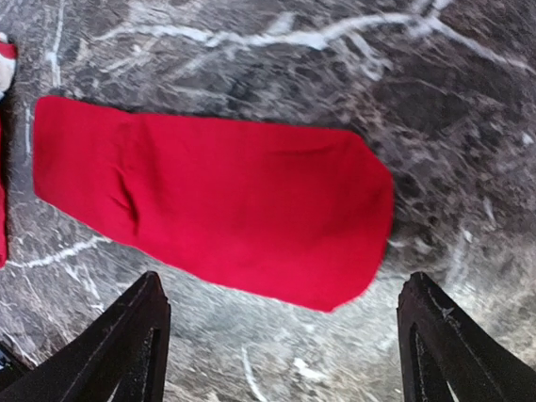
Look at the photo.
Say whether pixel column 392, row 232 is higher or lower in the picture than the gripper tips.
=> Pixel column 392, row 232 is higher in the picture.
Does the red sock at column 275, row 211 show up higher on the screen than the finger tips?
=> Yes.
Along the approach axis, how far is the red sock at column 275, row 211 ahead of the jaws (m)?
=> Something like 0.052 m.
